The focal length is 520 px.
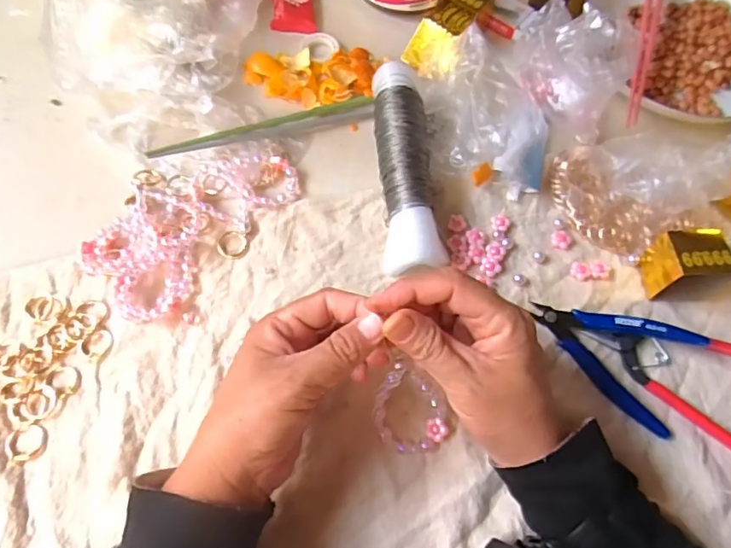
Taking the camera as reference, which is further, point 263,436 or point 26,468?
point 26,468

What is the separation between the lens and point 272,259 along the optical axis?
40.6 cm

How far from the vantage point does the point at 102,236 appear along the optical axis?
40.2cm

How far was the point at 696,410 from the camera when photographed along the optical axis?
1.215 feet

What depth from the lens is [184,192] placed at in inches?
16.91

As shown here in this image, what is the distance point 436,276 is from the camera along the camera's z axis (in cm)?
28.9

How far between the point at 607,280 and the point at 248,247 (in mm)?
280

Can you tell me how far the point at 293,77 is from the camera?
0.476 m

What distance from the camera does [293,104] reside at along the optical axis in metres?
0.473

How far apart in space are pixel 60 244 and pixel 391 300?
27.5 cm

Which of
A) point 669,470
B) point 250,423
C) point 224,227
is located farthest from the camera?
point 224,227

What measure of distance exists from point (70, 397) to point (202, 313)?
0.102 meters

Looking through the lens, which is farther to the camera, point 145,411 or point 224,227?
point 224,227

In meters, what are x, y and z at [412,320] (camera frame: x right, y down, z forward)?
(0.026, 0.025, 0.284)

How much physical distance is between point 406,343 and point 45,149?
359 millimetres

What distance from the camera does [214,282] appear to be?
1.298ft

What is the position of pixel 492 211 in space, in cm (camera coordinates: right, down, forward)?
(10.4, -5.2, 42.9)

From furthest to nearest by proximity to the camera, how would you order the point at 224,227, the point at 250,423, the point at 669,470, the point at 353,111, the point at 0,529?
the point at 353,111 → the point at 224,227 → the point at 669,470 → the point at 0,529 → the point at 250,423

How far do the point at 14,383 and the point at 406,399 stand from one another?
0.883 feet

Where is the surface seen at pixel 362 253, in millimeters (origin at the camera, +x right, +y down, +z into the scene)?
(-2, -16, 411)

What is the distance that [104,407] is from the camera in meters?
0.355

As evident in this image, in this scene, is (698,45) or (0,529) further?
(698,45)

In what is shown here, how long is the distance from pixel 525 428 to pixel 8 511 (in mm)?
315
